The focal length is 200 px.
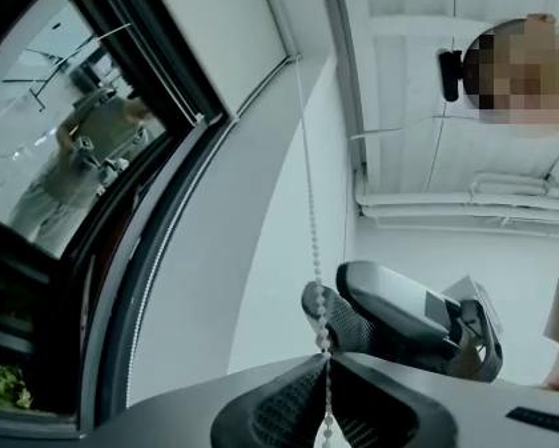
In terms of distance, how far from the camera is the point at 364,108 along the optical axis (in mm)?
1158

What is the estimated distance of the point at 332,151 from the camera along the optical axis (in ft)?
2.993

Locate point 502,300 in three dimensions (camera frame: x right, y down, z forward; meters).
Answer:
(1.859, 0.588, 0.973)

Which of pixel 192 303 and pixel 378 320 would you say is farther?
pixel 192 303

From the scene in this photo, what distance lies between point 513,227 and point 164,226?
2614 mm

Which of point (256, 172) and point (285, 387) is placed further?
point (256, 172)

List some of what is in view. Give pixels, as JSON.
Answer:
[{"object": "beads", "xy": [312, 224]}]

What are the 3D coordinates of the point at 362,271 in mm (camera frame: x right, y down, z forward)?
(46, 26, 104)

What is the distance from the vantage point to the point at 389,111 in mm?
1253

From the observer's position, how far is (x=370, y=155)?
1.415m

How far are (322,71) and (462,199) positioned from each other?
138.8 centimetres

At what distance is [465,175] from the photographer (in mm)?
1354

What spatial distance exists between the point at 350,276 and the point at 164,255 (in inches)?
16.75

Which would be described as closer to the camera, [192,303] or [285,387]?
[285,387]

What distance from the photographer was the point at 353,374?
70 millimetres

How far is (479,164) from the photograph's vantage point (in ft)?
3.971

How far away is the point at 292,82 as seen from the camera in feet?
2.362

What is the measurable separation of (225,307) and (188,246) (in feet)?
0.561
